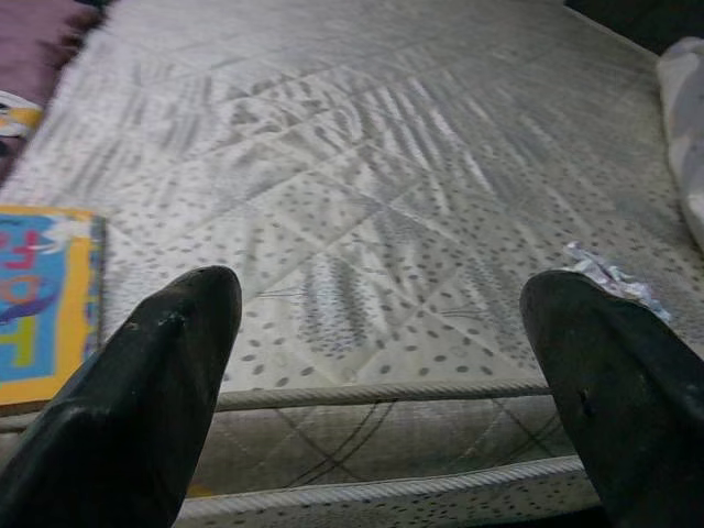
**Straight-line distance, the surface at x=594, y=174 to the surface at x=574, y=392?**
570 mm

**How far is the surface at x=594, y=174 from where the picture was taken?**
566 mm

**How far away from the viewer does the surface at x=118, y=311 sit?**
311 mm

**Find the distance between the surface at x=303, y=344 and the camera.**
311 mm

